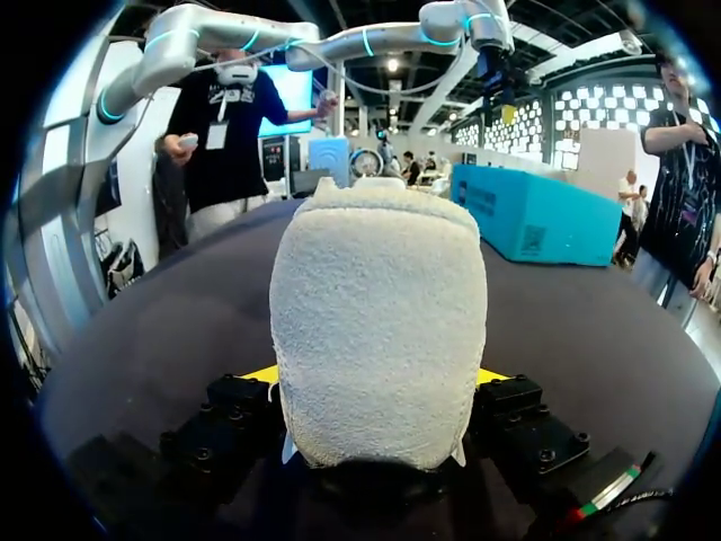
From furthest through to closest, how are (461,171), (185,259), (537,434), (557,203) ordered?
1. (461,171)
2. (185,259)
3. (557,203)
4. (537,434)

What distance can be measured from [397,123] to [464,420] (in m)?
8.195

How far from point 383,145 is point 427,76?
15.076 feet

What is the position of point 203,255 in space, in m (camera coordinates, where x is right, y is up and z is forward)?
(-0.318, 0.040, 0.350)

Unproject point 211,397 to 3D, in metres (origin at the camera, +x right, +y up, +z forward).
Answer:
(-0.059, -0.043, 0.062)

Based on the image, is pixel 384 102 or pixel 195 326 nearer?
pixel 195 326

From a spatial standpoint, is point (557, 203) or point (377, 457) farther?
point (557, 203)

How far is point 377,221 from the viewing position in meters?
0.060

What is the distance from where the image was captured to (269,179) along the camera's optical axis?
4020mm

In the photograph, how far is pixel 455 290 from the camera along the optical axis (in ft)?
0.196

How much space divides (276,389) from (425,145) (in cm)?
728.9

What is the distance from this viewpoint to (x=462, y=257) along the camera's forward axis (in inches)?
2.38

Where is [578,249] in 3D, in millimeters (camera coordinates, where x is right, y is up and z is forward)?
(367, 50, 313)

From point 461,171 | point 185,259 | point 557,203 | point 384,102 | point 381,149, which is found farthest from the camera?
point 384,102

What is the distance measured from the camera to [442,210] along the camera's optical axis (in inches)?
2.46

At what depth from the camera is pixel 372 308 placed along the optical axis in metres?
0.059

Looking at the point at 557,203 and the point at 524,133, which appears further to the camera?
the point at 524,133

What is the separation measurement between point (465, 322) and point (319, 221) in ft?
0.157

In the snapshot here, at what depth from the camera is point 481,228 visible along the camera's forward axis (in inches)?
16.85

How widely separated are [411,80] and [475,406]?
7800 mm

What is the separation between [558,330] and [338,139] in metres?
3.173

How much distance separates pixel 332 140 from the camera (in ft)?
8.749

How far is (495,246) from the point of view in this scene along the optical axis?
0.375 m
